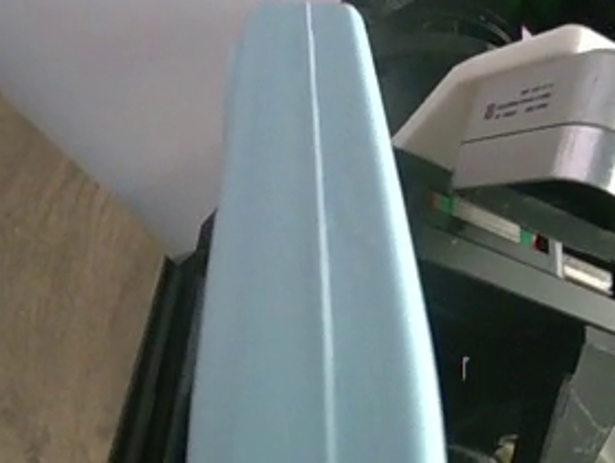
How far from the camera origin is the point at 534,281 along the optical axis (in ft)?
0.644

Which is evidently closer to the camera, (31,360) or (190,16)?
(31,360)

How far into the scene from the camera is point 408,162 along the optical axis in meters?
0.197

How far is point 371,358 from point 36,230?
1.911ft

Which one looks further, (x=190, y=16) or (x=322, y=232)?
(x=190, y=16)

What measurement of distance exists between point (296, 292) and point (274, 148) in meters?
0.016

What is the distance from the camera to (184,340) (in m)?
0.671

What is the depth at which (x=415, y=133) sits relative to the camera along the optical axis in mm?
206

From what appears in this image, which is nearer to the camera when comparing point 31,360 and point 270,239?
point 270,239

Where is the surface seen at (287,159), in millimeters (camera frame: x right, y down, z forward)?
(-2, -6, 74)

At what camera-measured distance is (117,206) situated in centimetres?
73.5

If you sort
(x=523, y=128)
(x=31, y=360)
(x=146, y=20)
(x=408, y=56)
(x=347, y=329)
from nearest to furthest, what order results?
(x=347, y=329) < (x=523, y=128) < (x=408, y=56) < (x=31, y=360) < (x=146, y=20)

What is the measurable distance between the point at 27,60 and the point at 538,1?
565 mm

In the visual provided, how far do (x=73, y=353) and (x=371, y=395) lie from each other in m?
0.520

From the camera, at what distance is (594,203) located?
0.151m

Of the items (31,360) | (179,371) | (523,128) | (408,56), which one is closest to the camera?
(523,128)

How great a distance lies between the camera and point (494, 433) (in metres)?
0.221

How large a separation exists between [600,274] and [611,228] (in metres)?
0.051

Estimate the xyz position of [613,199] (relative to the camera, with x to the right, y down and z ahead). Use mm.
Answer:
(51, -5, 143)

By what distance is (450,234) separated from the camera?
0.624 ft

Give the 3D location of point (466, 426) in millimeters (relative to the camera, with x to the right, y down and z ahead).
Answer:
(40, 50, 221)

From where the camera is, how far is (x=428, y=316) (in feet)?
0.674
